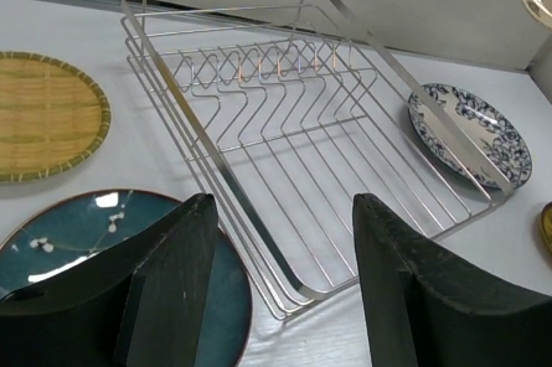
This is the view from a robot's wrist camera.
from the fingertips, is the round dark teal plate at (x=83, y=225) under 60 cm away
A) Yes
B) No
A
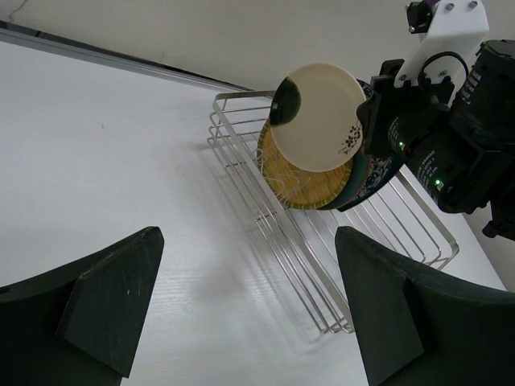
from the fingertips, is the yellow-brown woven-look plate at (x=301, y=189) under 79 cm away
A) No
B) Yes
B
